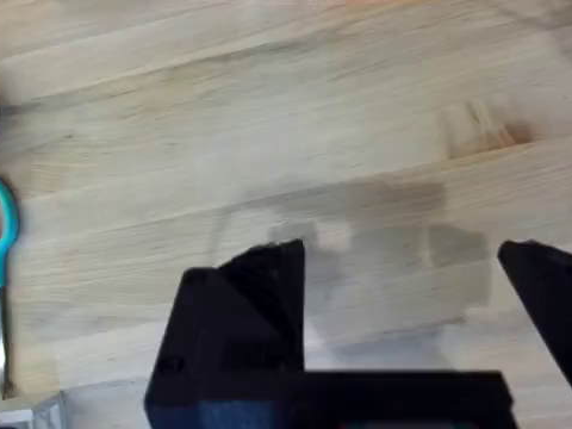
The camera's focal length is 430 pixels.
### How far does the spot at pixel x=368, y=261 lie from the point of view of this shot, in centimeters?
~38.2cm

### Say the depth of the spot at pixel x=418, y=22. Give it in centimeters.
~38.1cm

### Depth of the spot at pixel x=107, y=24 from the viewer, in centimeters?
~41.8cm

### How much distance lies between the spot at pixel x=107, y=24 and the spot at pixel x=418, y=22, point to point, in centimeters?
~28.8cm

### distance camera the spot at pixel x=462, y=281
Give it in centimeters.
~37.1cm

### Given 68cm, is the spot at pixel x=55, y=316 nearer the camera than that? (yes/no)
Yes

